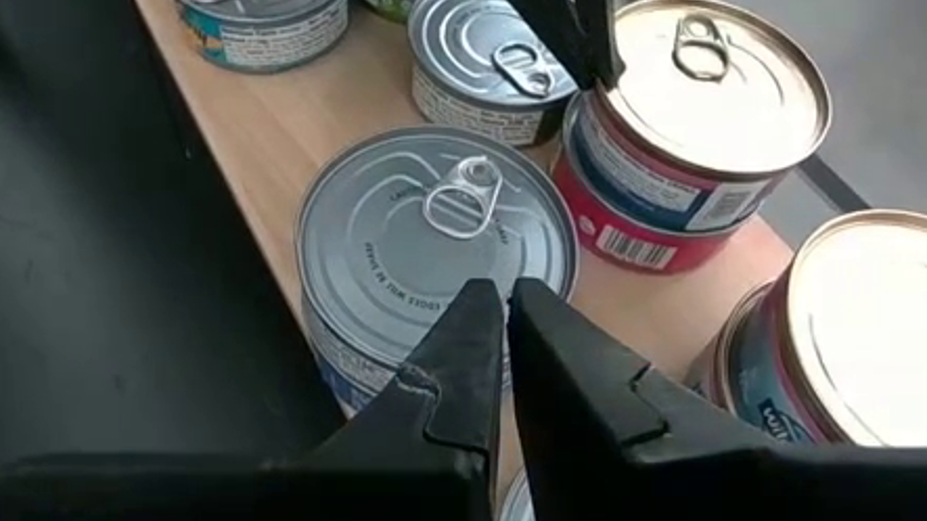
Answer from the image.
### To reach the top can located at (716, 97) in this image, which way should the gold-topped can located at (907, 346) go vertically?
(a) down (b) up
(b)

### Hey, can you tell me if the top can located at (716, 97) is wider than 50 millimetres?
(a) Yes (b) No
(a)

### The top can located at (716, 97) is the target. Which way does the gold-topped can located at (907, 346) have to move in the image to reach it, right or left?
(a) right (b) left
(b)

